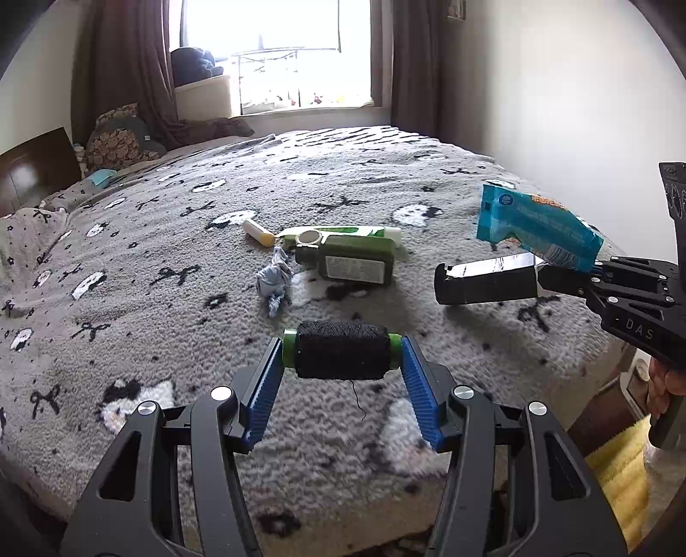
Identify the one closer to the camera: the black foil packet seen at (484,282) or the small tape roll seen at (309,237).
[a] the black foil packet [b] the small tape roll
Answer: [a] the black foil packet
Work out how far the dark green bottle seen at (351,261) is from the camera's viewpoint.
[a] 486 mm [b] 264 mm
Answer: [b] 264 mm
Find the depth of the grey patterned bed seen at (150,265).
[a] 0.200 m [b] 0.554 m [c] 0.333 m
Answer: [c] 0.333 m
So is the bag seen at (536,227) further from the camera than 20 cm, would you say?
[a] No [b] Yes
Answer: [a] No
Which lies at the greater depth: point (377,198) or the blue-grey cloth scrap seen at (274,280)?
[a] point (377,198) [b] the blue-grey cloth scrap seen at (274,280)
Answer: [a] point (377,198)
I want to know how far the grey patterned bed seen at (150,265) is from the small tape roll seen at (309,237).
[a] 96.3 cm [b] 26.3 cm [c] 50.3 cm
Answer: [b] 26.3 cm
